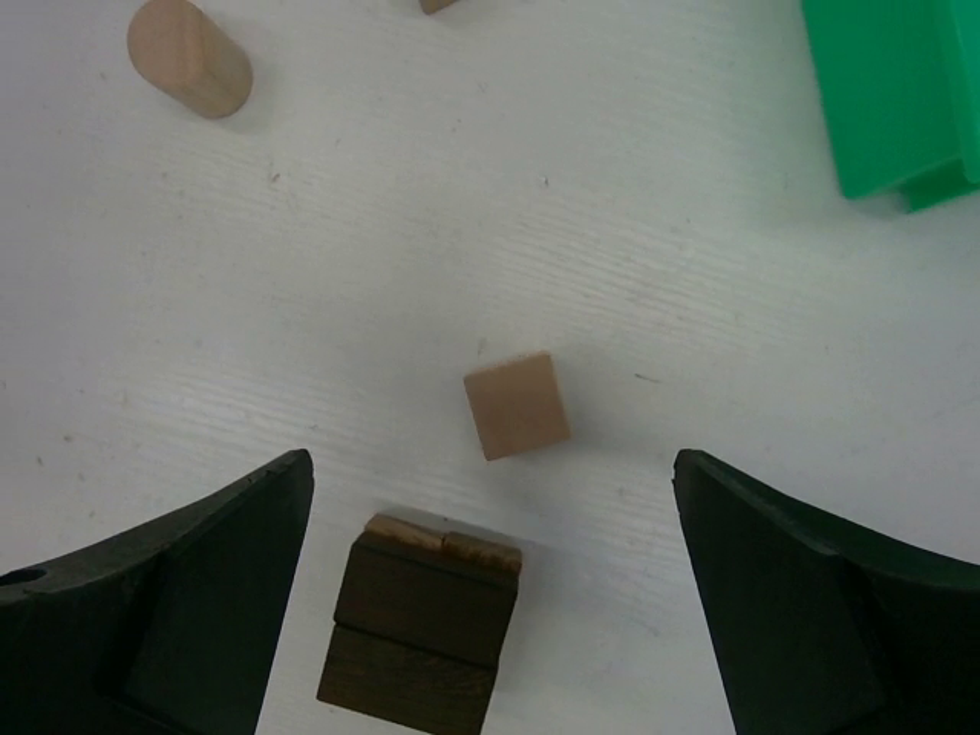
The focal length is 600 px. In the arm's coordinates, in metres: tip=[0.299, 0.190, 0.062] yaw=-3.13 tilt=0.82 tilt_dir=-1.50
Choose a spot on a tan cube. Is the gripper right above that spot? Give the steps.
Tan cube: at (515, 397)
Where the gripper would land: (508, 423)
Error right in the image ~ 0.002 m
Error up in the image ~ 0.008 m
Image right, in the arm's axes = (cos(yaw), sin(yaw)) = (cos(-3.13), sin(-3.13)) = (-1.000, -0.012)
Image up, in the arm's axes = (-sin(yaw), cos(yaw)) = (0.012, -1.000)
Move = error right * image right + error up * image up = 0.002 * (-1.000, -0.012) + 0.008 * (0.012, -1.000) = (-0.002, -0.008) m
New position = tip + move = (0.299, 0.190) + (-0.002, -0.008) = (0.297, 0.182) m
Distance to move = sqrt((-0.002)**2 + (-0.008)**2) = 0.008 m
Lined up (within 0.02 m)? 0.008 < 0.02, so yes
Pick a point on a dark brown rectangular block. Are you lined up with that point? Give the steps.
Dark brown rectangular block: at (386, 680)
Where the gripper would land: (508, 423)
Error right in the image ~ -0.043 m
Error up in the image ~ -0.091 m
Image right, in the arm's axes = (cos(yaw), sin(yaw)) = (cos(-3.13), sin(-3.13)) = (-1.000, -0.012)
Image up, in the arm's axes = (-sin(yaw), cos(yaw)) = (0.012, -1.000)
Move = error right * image right + error up * image up = -0.043 * (-1.000, -0.012) + (-0.091) * (0.012, -1.000) = (0.042, 0.092) m
New position = tip + move = (0.299, 0.190) + (0.042, 0.092) = (0.341, 0.282) m
Distance to move = sqrt(0.042**2 + 0.092**2) = 0.101 m
Lined up (within 0.02 m)? 0.101 >= 0.02, so no
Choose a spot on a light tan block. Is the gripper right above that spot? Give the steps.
Light tan block: at (181, 52)
Where the gripper would land: (508, 423)
Error right in the image ~ -0.108 m
Error up in the image ~ 0.122 m
Image right, in the arm's axes = (cos(yaw), sin(yaw)) = (cos(-3.13), sin(-3.13)) = (-1.000, -0.012)
Image up, in the arm's axes = (-sin(yaw), cos(yaw)) = (0.012, -1.000)
Move = error right * image right + error up * image up = -0.108 * (-1.000, -0.012) + 0.122 * (0.012, -1.000) = (0.109, -0.121) m
New position = tip + move = (0.299, 0.190) + (0.109, -0.121) = (0.408, 0.069) m
Distance to move = sqrt(0.109**2 + (-0.121)**2) = 0.163 m
Lined up (within 0.02 m)? 0.163 >= 0.02, so no
